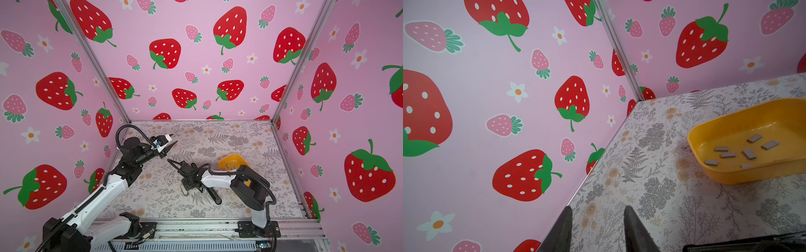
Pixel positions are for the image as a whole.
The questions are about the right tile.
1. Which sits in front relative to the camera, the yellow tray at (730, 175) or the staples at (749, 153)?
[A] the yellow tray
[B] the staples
[A]
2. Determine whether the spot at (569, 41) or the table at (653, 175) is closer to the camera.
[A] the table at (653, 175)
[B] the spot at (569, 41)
[A]
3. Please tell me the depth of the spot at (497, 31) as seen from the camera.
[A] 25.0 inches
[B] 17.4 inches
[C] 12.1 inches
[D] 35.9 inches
[B]
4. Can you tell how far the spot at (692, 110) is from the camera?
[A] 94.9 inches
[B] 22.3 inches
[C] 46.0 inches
[B]
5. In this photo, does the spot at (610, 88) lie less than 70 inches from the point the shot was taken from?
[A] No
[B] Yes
[B]
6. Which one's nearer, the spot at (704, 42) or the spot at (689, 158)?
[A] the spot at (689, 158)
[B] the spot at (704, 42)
[A]
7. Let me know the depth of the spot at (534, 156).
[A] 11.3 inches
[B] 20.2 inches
[B]
